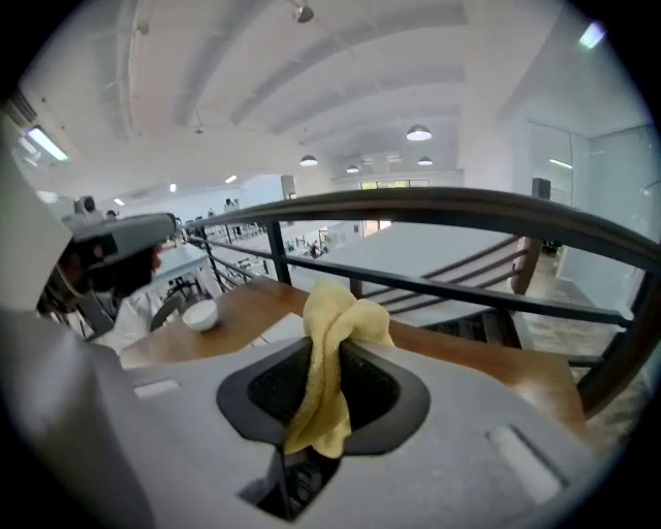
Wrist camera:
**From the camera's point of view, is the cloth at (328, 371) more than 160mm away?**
No.

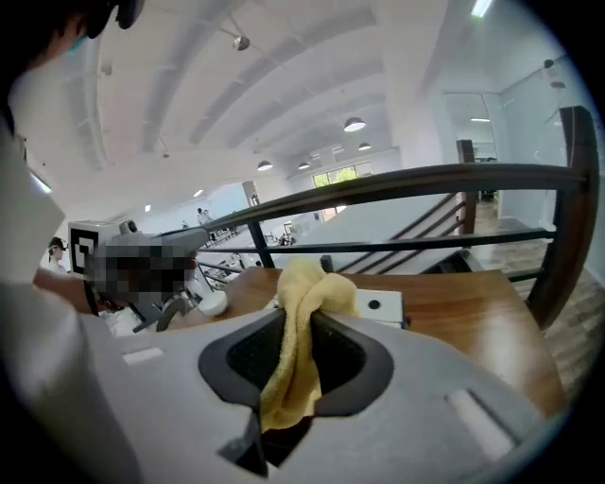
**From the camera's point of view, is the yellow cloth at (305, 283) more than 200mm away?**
No.

